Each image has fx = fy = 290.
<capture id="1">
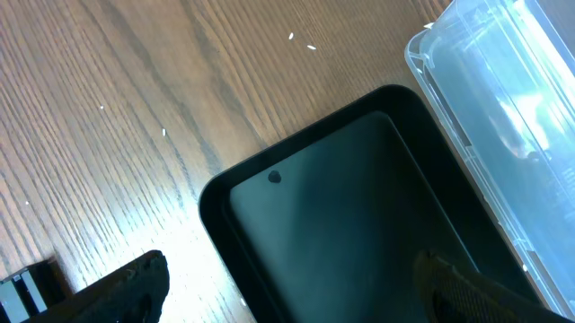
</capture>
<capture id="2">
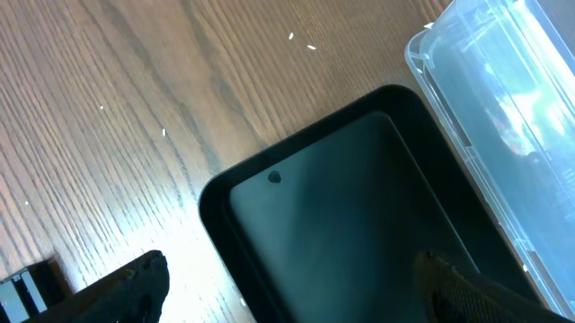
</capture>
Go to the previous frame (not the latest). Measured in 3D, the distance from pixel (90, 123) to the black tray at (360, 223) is 250 mm.
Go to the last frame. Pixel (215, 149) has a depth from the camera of 255 mm.
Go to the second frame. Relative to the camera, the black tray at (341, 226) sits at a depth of 252 mm.
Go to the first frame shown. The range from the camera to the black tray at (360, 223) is 254 mm.
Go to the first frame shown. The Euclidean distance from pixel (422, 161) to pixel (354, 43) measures 126 mm.
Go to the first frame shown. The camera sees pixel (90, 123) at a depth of 250 mm.
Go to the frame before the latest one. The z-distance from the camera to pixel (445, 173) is 241 mm.
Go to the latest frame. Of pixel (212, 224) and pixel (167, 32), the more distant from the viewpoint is pixel (167, 32).
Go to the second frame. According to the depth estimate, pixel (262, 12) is 269 mm from the camera.
